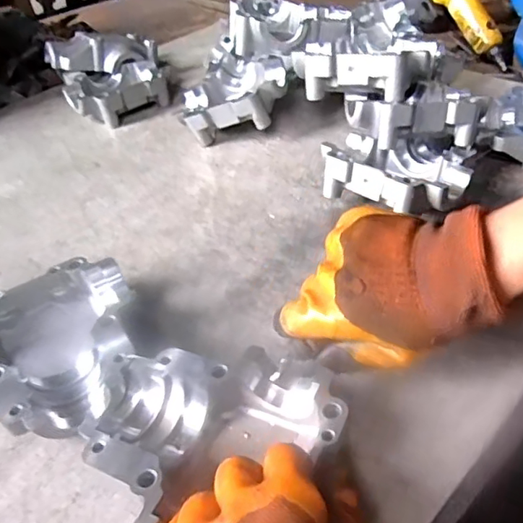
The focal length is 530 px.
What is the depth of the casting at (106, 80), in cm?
75.0
